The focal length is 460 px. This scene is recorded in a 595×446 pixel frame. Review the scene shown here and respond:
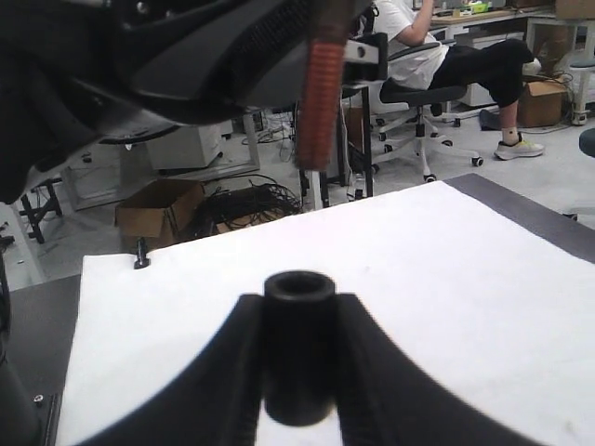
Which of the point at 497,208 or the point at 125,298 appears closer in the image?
the point at 125,298

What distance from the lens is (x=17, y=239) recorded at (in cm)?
182.2

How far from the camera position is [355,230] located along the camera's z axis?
2.250ft

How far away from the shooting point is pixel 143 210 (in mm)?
2020

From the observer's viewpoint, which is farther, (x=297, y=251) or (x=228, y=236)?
(x=228, y=236)

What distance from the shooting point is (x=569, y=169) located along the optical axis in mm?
2497

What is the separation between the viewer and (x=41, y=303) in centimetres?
60.8

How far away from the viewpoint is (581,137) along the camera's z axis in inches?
71.31

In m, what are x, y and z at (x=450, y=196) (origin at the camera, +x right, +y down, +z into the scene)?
(0.251, -0.009, 0.756)

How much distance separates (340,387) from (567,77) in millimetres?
3569

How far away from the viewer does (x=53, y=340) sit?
1.754 feet

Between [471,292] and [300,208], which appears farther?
[300,208]

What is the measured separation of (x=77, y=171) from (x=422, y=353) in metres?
3.432

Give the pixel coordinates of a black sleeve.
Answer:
(300,352)

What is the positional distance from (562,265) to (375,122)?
279.8 cm

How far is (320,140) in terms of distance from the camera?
4.15 inches

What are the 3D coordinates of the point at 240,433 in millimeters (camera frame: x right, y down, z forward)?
(-9, 37, 74)

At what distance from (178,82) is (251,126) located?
3.045 metres
